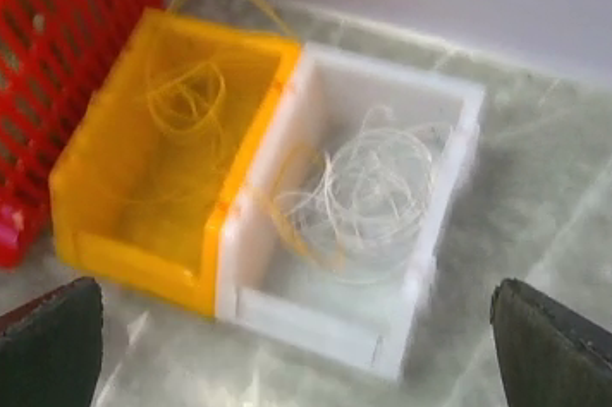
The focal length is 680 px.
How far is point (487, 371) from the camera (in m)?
0.419
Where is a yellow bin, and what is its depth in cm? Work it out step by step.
Position in the image: (148, 172)
Endpoints: (120, 281), (205, 22)
Apparent span = sqrt((205 - 120)^2 + (281 - 22)^2) = 273 px
True span: about 18.3 cm
Depth = focal length * true span / apparent span = 680 * 18.3 / 273 = 45.6 cm
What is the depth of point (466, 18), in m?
0.492
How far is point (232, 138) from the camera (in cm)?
50.5
